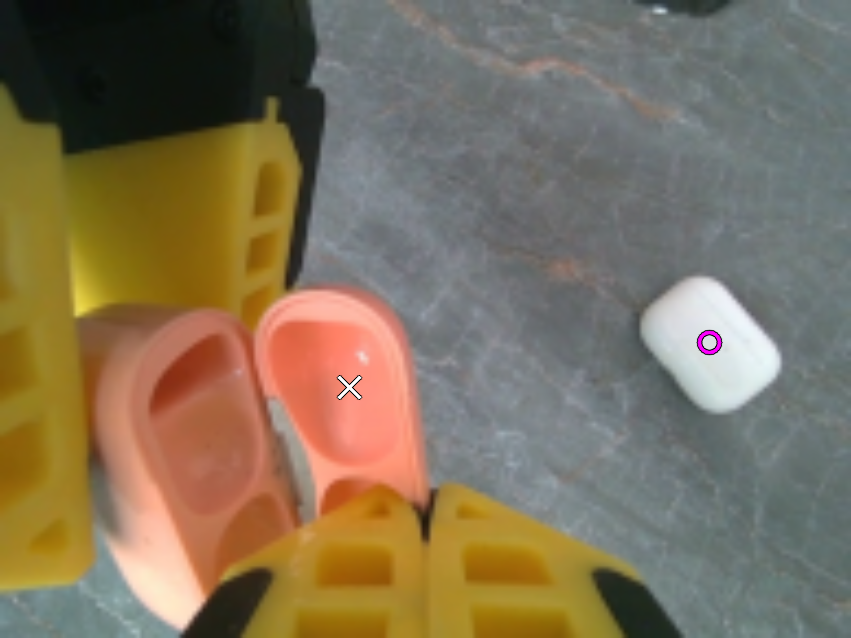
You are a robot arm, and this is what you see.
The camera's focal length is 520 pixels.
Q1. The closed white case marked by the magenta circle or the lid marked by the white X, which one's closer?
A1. The lid

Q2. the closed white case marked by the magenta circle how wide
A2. About 6 cm

